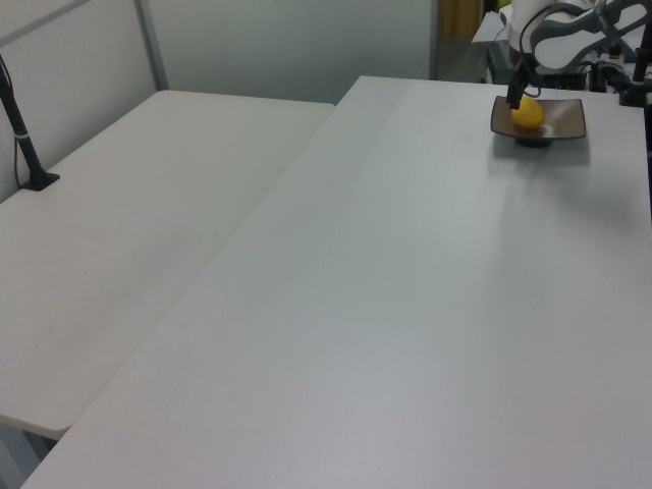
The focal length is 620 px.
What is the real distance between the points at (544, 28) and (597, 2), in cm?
11.0
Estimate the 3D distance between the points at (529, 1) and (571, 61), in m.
0.146
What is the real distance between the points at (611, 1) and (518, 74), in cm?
33.0
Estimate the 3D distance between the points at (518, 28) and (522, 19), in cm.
2.4
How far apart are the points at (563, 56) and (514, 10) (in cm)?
16.3
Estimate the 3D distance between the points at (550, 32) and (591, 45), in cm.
7.4
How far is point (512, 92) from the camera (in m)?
1.351
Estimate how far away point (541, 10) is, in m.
1.177
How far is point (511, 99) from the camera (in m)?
1.371
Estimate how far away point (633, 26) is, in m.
1.021
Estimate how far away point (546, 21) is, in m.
1.129
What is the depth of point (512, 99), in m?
1.371
